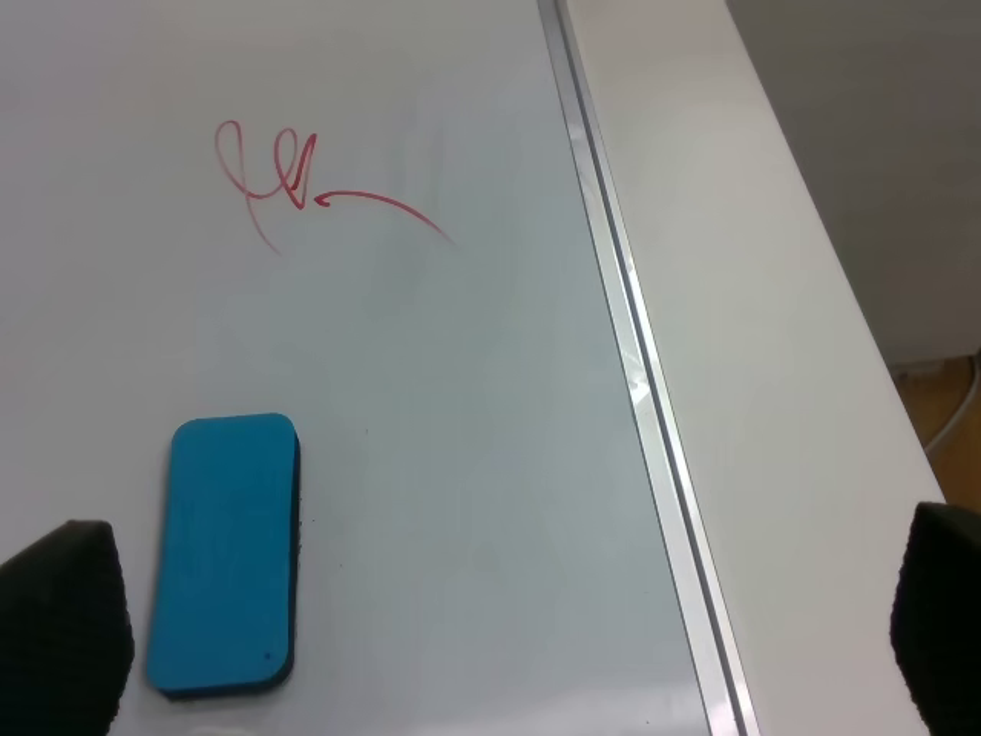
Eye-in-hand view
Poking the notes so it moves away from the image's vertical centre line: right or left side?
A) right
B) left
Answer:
A)
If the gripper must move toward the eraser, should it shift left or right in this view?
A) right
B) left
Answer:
B)
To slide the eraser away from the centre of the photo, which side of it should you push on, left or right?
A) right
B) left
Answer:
A)
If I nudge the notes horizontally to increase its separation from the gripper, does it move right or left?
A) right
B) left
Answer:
B)
